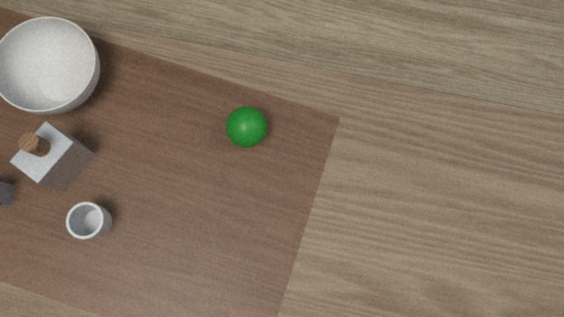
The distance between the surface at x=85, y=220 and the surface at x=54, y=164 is 9.5 cm.
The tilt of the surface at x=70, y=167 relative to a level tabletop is 90°.
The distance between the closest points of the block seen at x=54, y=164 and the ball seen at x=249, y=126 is 18.4 cm.
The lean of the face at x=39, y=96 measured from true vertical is 57°.
